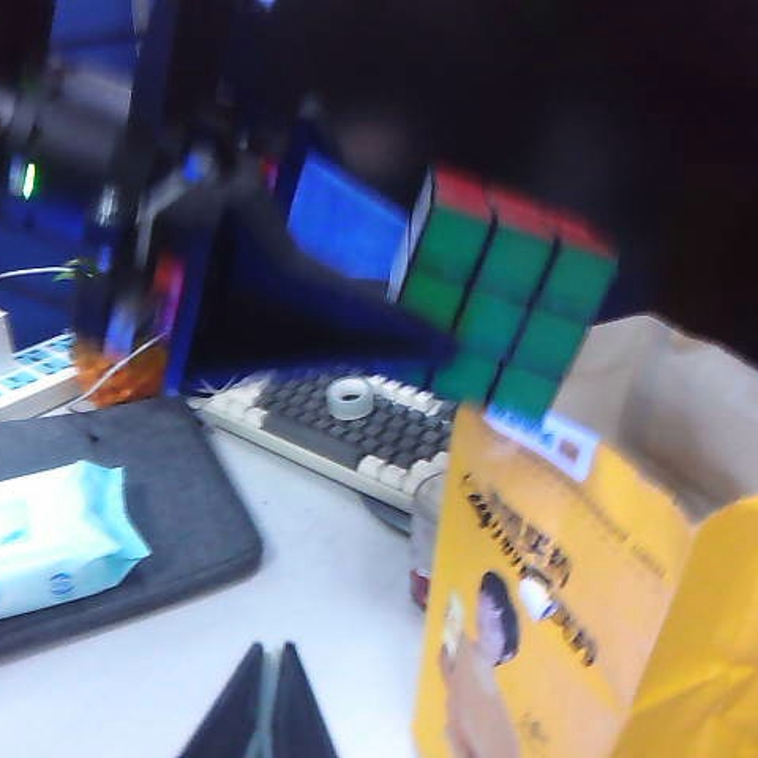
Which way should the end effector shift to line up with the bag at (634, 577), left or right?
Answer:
For the bag at (634, 577), it's right.
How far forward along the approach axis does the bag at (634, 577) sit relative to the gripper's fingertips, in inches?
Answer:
Something like 4.2 in.
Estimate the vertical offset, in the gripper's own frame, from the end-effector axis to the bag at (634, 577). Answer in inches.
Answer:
Move the gripper 3.8 in down.
